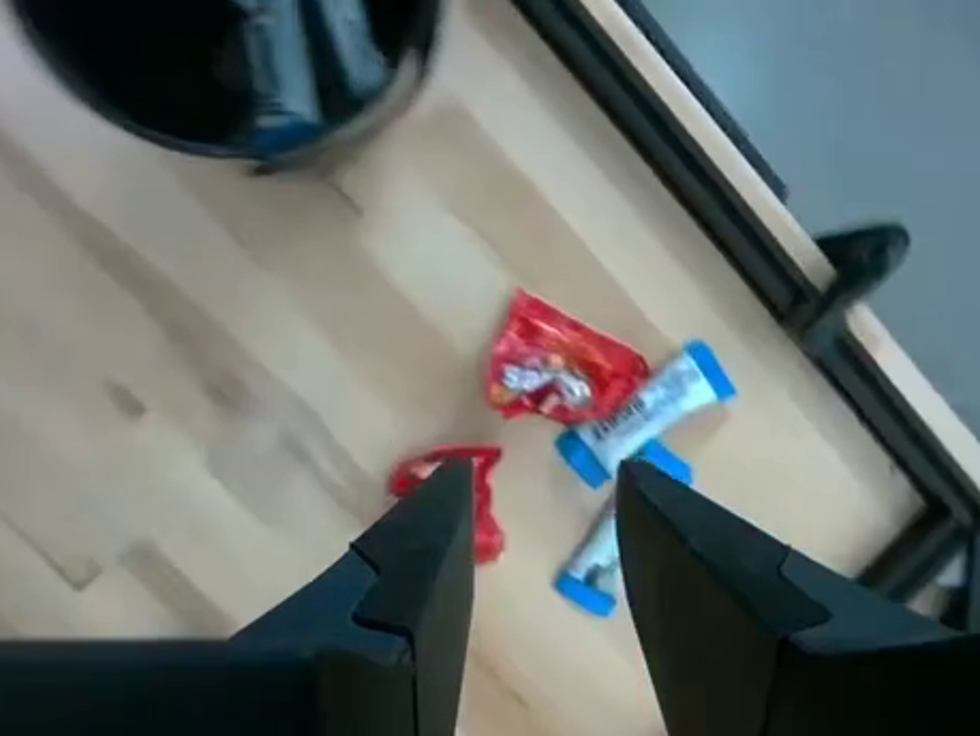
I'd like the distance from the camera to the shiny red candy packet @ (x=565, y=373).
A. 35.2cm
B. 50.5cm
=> A
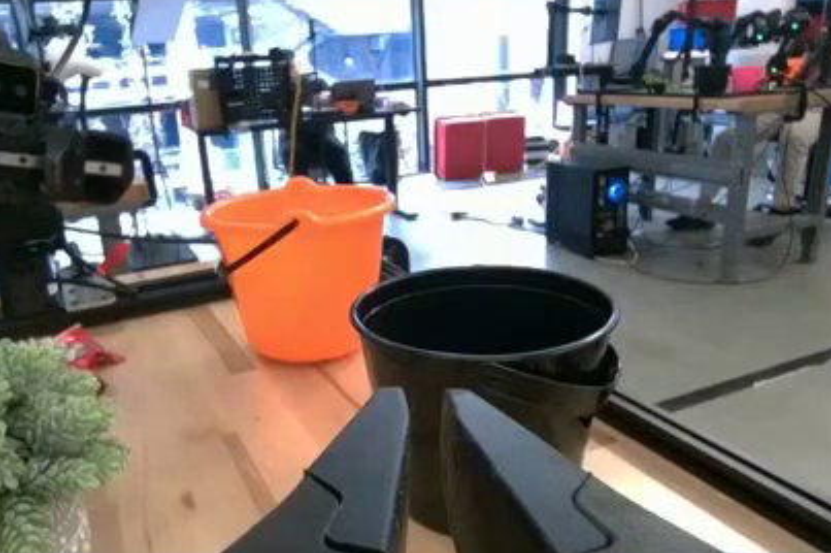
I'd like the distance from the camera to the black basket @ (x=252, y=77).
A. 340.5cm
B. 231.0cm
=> A
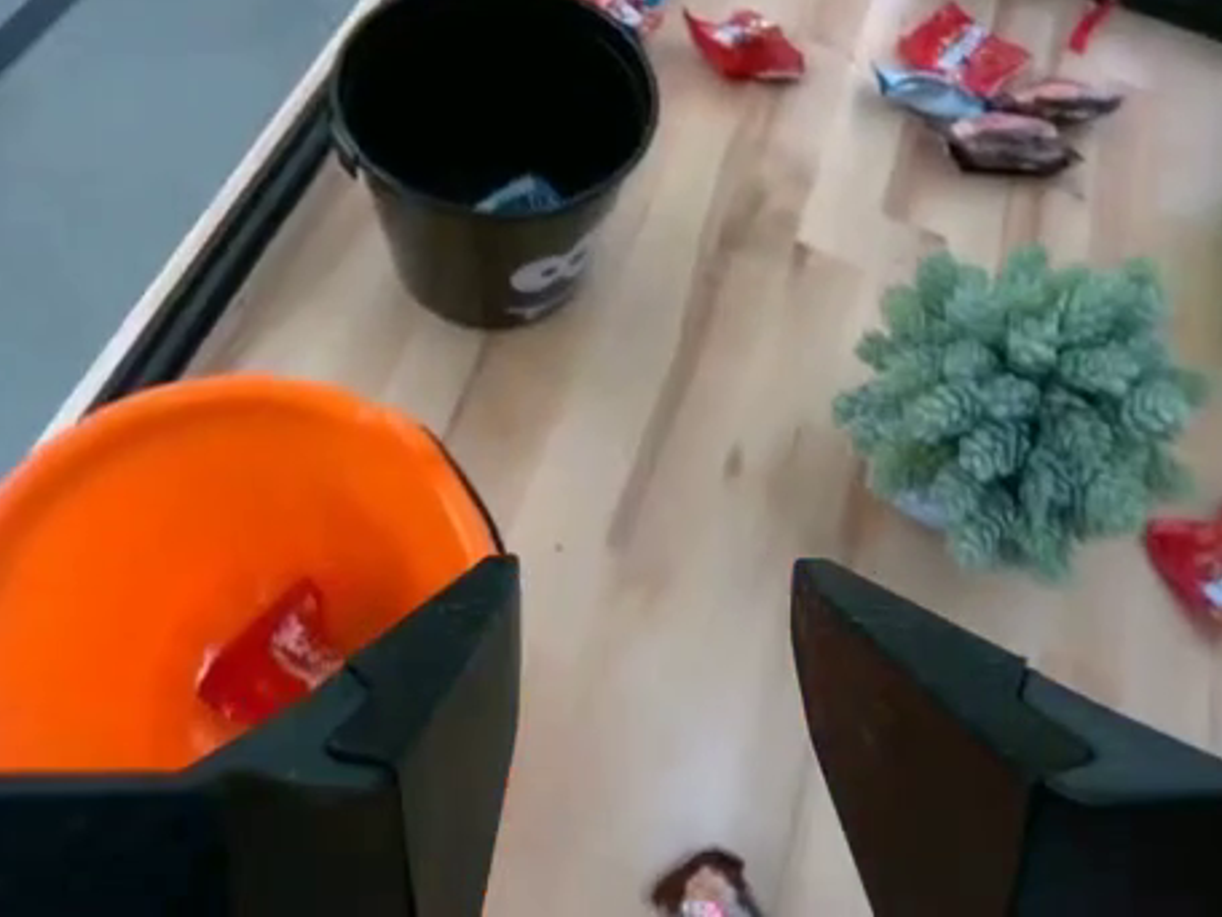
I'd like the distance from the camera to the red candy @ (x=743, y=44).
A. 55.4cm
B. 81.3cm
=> A
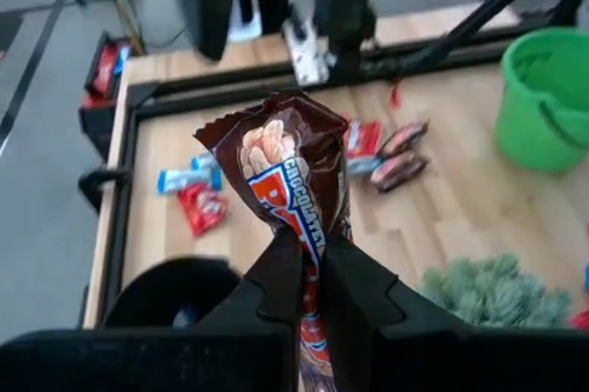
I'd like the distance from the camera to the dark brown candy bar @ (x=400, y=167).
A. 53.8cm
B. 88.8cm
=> A
